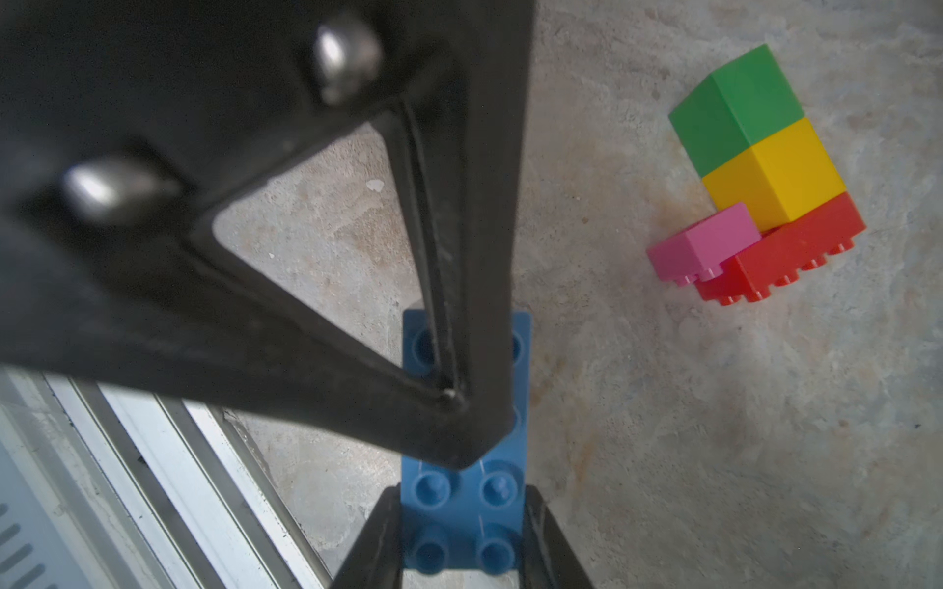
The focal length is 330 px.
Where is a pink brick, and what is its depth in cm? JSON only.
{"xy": [685, 258], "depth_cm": 16.2}
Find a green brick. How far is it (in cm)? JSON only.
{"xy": [741, 105], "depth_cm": 15.9}
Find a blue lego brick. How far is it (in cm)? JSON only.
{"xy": [463, 510], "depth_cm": 8.6}
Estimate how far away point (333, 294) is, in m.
0.179
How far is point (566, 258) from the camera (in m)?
0.184
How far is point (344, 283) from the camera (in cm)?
18.0
